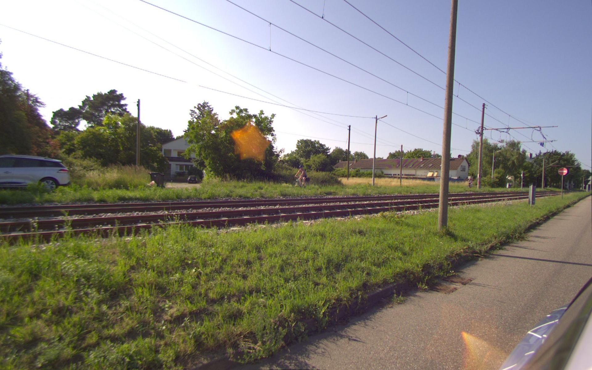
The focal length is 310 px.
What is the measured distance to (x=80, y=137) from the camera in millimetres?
29413

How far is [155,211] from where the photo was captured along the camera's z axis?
8.19 metres

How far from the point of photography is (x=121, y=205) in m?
8.99

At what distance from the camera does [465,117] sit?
25.9 feet

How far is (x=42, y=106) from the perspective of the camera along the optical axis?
20.0 meters

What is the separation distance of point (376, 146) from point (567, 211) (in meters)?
19.2

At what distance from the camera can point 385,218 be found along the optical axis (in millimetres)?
7908

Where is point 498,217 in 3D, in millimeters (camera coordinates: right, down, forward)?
(7201, 1217, 10667)

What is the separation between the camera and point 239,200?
11.7m

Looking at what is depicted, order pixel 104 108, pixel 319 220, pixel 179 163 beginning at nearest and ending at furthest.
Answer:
pixel 319 220 → pixel 179 163 → pixel 104 108

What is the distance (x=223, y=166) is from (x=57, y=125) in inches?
2384

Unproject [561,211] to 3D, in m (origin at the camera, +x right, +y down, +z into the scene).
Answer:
(14.79, 1.62, 16.83)

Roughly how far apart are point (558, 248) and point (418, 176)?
7715 centimetres

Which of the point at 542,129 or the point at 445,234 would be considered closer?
the point at 445,234

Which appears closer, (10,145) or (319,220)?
(319,220)

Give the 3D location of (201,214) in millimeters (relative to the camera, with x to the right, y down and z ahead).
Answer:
(-2209, 782, 7447)

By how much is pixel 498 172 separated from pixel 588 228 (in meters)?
68.9

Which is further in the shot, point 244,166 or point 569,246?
point 244,166

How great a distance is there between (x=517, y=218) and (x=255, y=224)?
10316mm

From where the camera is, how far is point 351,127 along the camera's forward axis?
4985cm

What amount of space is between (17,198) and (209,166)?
86.4 feet

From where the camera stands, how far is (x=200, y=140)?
32.3 meters

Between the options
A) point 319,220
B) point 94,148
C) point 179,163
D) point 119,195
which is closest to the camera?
point 319,220
